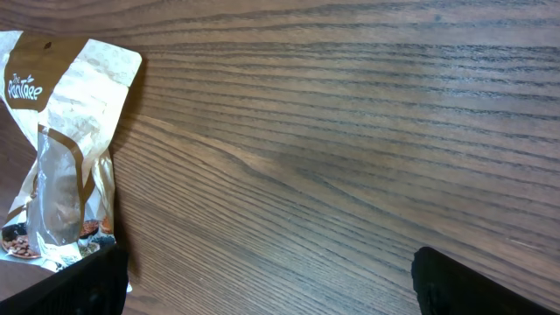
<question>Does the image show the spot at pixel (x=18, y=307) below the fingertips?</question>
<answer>Yes.</answer>
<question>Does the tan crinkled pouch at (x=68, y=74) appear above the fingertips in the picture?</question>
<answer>Yes.</answer>
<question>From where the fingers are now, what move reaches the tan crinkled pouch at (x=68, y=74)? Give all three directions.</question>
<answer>For the tool tip to get to the tan crinkled pouch at (x=68, y=74), move it 0.152 m to the left, 0.040 m up and 0.136 m forward.</answer>
